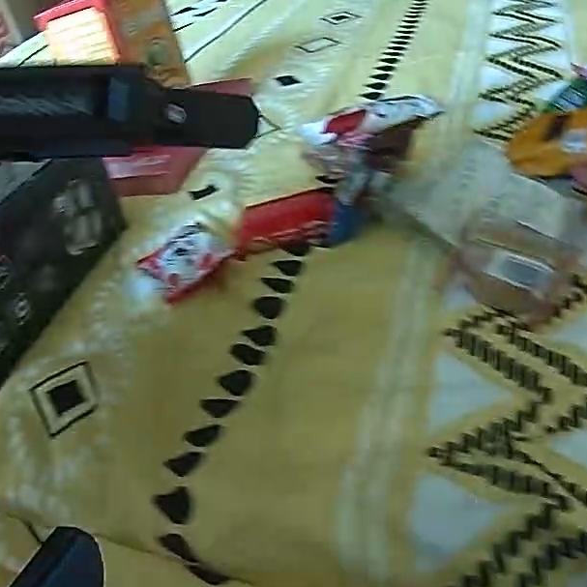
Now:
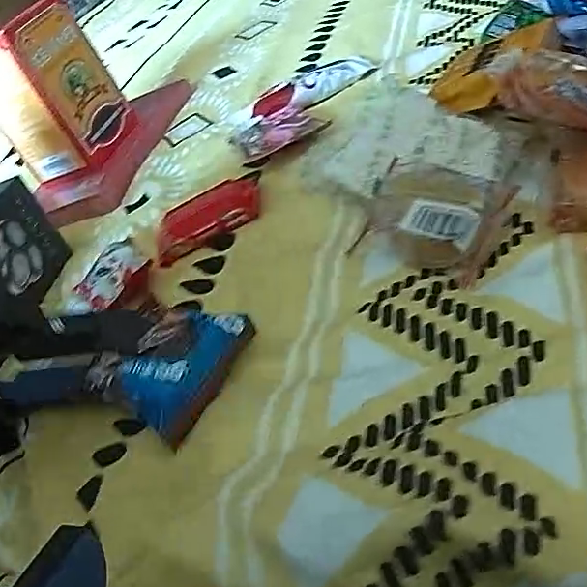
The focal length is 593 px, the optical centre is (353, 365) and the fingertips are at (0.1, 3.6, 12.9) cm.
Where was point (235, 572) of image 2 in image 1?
[357, 543]
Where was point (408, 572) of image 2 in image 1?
[512, 554]
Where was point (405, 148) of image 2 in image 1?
[483, 200]
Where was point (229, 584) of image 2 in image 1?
[349, 554]
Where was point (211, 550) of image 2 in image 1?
[331, 524]
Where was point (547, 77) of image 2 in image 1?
out of view
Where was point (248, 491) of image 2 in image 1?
[368, 476]
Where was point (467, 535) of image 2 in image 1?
[570, 525]
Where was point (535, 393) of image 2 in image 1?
out of view
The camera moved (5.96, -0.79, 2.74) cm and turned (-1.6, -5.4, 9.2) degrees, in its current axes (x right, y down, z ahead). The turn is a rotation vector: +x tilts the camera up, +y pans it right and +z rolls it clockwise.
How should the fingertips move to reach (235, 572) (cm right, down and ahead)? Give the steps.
In image 1: (357, 543)
Lens distortion: large, but it mostly cancels out here
Without the rotation = (357, 543) rotated by (1.6, 5.4, -9.2) degrees = (440, 519)
Shift in x = 440 − 235 = 205 px
Pixels from centre = 440 − 353 = 87 px
Depth = (focal length × move right − pixels from centre × move ahead) ÷ shift = (593 × 5.96 − 87 × 2.74) ÷ 205 = (3534.28 − 238.38) ÷ 205 = 3295.9 ÷ 205 = 16.1 cm
Right of the camera ≈ -3.4 cm
Down from the camera ≈ 5.9 cm
Offset = (right, down, depth) − fingertips = (-3.4, 5.9, 16.1) − (0.1, 3.6, 12.9) = (-3.5, 2.3, 3.2) cm
If I closed now, would that point be between the fingertips? no
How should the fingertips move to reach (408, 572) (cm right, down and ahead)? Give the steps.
In image 1: (512, 554)
Lens distortion: large, but it mostly cancels out here
Without the rotation = (512, 554) rotated by (1.6, 5.4, -9.2) degrees = (600, 509)
Shift in x = 600 − 408 = 192 px
Pixels from centre = 600 − 353 = 247 px
Depth = (focal length × move right − pixels from centre × move ahead) ÷ shift = (593 × 5.96 − 247 × 2.74) ÷ 192 = (3534.28 − 676.78) ÷ 192 = 2857.5 ÷ 192 = 14.9 cm
Right of the camera ≈ 1.5 cm
Down from the camera ≈ 5.4 cm
Offset = (right, down, depth) − fingertips = (1.5, 5.4, 14.9) − (0.1, 3.6, 12.9) = (1.4, 1.8, 2.0) cm
If I closed now, would that point be between the fingertips? no
